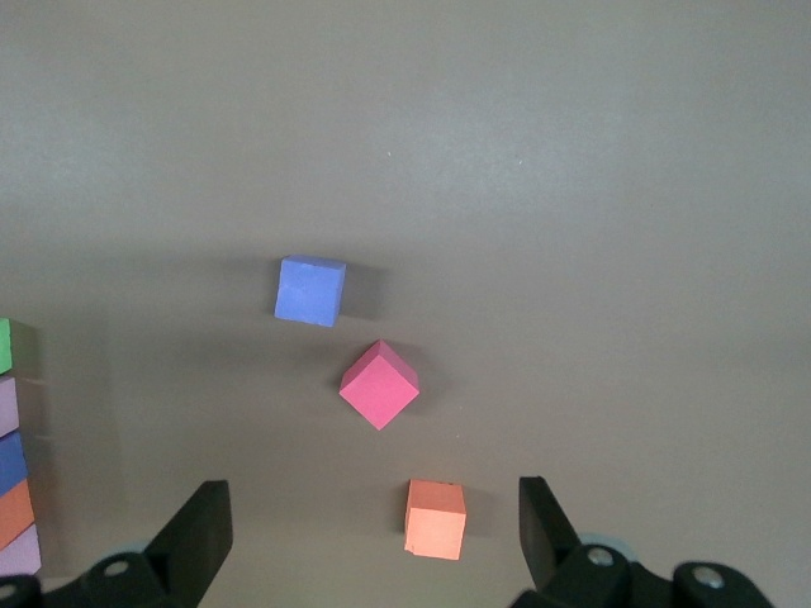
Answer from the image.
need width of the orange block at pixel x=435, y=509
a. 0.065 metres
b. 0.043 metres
a.
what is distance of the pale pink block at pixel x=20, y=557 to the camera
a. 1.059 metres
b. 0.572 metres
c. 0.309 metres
b.
